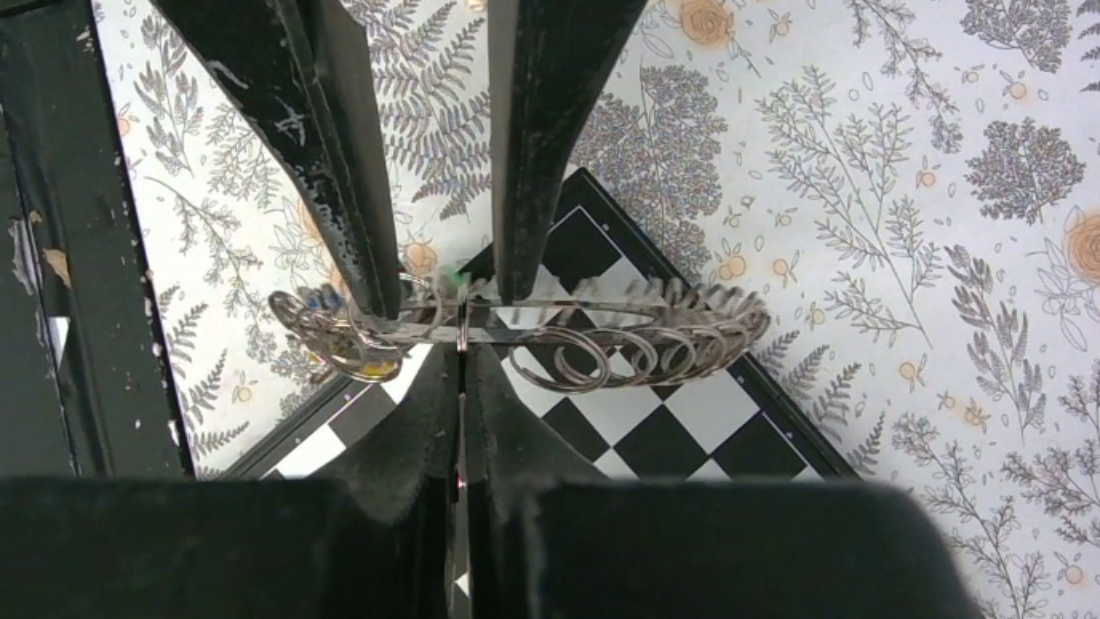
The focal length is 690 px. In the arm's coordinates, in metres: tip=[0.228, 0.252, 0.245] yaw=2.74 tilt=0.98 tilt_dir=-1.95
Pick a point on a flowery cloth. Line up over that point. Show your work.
Flowery cloth: pixel (862, 131)
Going straight down, the gripper lands at: (487, 348)
Error right in the image ≈ 0.213 m
Error up in the image ≈ 0.119 m
Image right, in the arm's axes = (cos(yaw), sin(yaw)) = (cos(2.74), sin(2.74)) = (-0.920, 0.391)
Image up, in the arm's axes = (-sin(yaw), cos(yaw)) = (-0.391, -0.920)
Move = error right × image right + error up × image up = 0.213 × (-0.920, 0.391) + 0.119 × (-0.391, -0.920) = (-0.242, -0.026) m
New position = tip + move = (0.228, 0.252) + (-0.242, -0.026) = (-0.014, 0.226) m
Distance to move = √((-0.242)² + (-0.026)²) = 0.243 m
Lined up already (within 0.02 m)? 0.243 ≥ 0.02, so no
